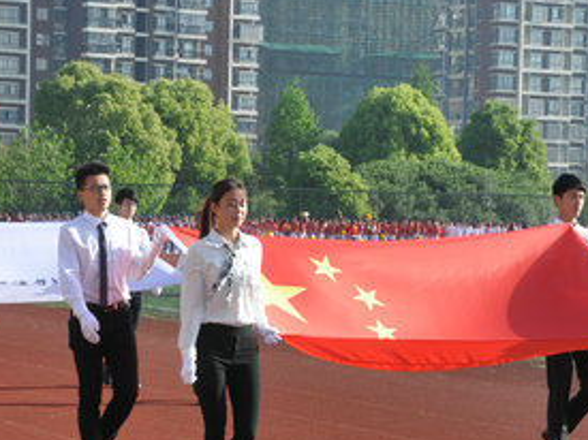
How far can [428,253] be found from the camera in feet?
37.8

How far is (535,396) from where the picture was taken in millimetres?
16263

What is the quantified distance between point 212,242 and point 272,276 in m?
2.65

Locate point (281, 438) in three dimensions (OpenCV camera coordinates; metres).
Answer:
(-0.10, 1.79, 12.27)

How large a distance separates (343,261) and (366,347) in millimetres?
888

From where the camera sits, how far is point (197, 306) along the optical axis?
27.5 feet

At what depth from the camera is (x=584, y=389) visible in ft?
34.8

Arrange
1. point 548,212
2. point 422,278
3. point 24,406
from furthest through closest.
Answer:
1. point 548,212
2. point 24,406
3. point 422,278

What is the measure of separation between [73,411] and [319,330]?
155 inches

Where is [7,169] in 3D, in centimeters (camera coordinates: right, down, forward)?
(-1350, -238, 7043)

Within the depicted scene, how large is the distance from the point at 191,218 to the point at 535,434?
36.2 meters

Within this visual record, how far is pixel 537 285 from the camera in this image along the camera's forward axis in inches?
436

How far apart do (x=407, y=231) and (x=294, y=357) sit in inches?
1314

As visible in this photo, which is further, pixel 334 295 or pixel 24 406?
pixel 24 406

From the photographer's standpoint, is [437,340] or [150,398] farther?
[150,398]

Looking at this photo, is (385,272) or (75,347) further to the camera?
(385,272)

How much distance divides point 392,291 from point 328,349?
0.89 m

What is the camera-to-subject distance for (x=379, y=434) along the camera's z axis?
1278 centimetres

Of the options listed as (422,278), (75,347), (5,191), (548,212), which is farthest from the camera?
(548,212)

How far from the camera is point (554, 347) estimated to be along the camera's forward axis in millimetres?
10581

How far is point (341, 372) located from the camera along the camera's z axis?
1816 centimetres

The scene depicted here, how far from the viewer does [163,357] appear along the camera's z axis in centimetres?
1928

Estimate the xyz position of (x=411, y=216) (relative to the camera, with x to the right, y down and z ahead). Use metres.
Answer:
(4.25, -0.11, 54.94)
